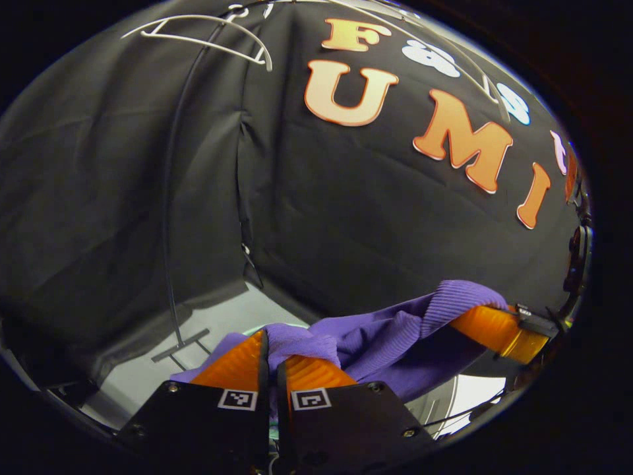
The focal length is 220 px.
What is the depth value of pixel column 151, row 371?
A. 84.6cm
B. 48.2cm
B.
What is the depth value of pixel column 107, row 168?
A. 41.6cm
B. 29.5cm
B.
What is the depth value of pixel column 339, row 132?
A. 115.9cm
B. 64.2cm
B.
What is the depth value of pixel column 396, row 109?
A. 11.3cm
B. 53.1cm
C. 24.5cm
B.
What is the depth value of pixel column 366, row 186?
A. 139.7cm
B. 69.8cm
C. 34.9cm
B.
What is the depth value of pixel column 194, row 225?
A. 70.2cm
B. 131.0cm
A.
